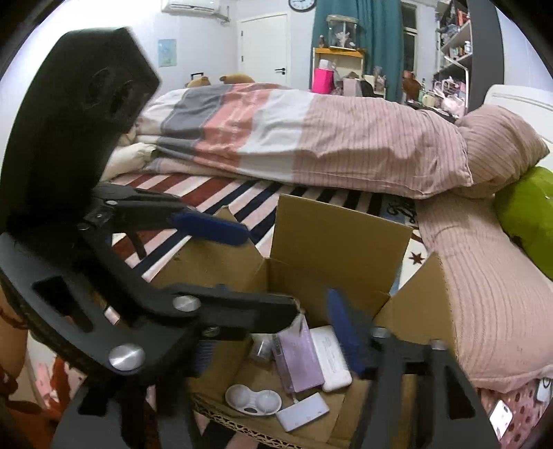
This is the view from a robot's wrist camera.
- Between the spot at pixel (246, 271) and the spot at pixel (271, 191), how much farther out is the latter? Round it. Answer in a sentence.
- The additional distance from the camera to the spot at pixel (271, 191), beyond the spot at pixel (246, 271), is 0.35 meters.
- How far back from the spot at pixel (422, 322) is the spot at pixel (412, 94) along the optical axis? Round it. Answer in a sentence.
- With the spot at pixel (422, 322) set to zero depth, the spot at pixel (412, 94) sits at 1.31 meters.
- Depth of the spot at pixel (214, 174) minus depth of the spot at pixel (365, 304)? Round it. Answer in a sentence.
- Depth-wise, the spot at pixel (214, 174) exceeds the spot at pixel (365, 304) by 0.40 meters.
